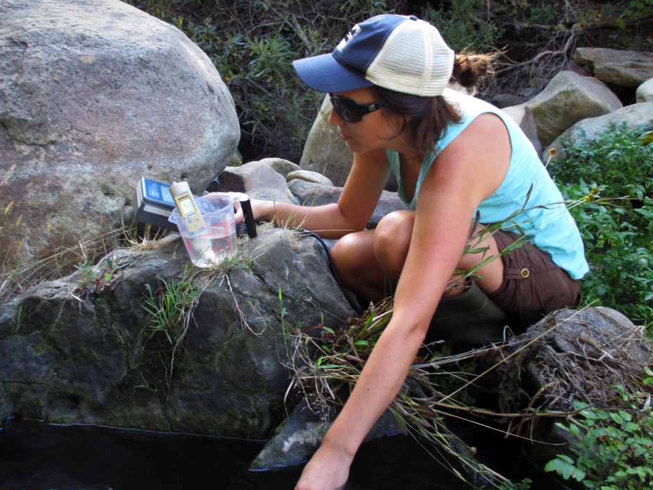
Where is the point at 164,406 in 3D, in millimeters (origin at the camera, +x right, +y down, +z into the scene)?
(-660, 660, 2751)

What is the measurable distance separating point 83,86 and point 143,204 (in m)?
1.27

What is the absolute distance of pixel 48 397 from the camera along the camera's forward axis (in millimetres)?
2808

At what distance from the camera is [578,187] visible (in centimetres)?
391

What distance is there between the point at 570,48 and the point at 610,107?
1.83 m

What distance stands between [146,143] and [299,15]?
3.75m

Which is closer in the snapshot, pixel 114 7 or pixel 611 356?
pixel 611 356

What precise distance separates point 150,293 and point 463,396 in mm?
1342

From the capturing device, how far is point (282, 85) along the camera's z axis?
6.64 m

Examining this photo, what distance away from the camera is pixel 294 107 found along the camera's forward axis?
670 centimetres

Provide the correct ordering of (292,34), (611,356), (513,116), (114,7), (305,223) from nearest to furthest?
(611,356) < (305,223) < (114,7) < (513,116) < (292,34)

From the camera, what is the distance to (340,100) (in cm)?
221

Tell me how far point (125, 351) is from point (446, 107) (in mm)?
1604

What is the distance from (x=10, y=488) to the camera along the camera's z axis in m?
2.43

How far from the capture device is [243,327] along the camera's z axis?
8.75 feet

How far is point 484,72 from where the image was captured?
8.44 feet

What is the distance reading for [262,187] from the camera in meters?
4.62

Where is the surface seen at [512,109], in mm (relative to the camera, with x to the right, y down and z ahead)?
(1574, -1150, 5727)

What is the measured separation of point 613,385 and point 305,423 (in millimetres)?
1106

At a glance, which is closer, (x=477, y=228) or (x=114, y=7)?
(x=477, y=228)

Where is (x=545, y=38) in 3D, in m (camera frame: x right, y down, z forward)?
(2.47, -2.33, 7.64)

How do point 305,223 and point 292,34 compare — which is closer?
point 305,223

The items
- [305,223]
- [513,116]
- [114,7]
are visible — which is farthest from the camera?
[513,116]
